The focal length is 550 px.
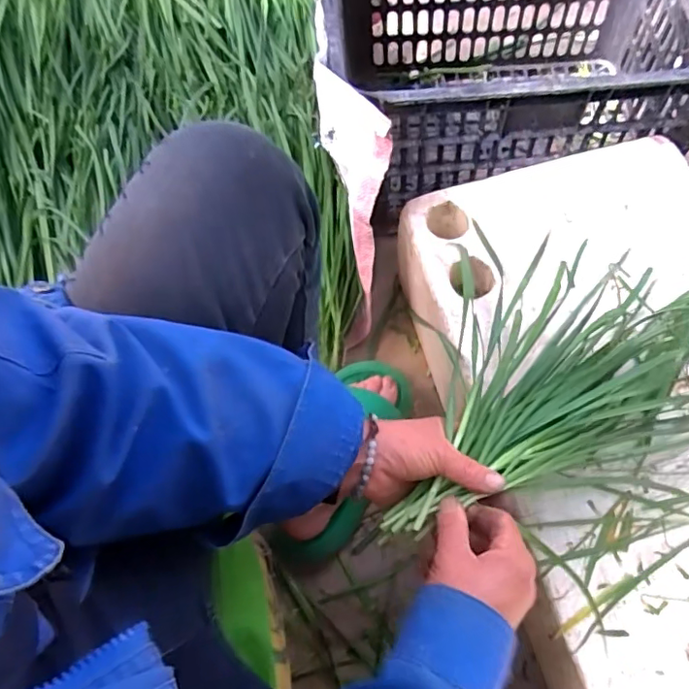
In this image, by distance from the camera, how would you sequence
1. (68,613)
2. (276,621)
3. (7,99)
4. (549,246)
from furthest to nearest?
(7,99) → (549,246) → (276,621) → (68,613)

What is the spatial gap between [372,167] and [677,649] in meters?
0.555

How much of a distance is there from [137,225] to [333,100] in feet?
0.991

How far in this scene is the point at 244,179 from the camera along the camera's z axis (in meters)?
0.388

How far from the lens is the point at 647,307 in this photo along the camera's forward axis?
0.554m

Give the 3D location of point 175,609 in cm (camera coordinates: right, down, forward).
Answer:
(-11.2, 18.1, 38.1)

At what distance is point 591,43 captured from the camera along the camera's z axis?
908 mm

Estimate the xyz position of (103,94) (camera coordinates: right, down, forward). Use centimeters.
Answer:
(-31.4, -33.0, 80.4)

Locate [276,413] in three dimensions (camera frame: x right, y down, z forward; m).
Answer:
(-0.044, 0.048, 0.376)

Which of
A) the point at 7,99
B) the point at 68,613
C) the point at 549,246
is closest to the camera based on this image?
the point at 68,613

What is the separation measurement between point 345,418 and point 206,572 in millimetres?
152

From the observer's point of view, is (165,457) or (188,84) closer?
(165,457)

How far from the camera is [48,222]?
2.438 ft

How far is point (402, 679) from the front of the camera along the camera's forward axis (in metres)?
0.306

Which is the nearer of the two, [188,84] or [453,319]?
[453,319]

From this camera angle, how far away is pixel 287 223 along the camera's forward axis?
1.304 ft

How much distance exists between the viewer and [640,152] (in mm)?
653

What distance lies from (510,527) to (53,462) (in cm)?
27.6

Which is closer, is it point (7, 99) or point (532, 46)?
point (7, 99)

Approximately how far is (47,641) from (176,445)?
112mm

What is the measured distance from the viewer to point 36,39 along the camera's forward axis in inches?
31.91

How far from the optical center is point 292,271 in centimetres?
41.6

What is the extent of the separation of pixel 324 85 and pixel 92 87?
374 mm
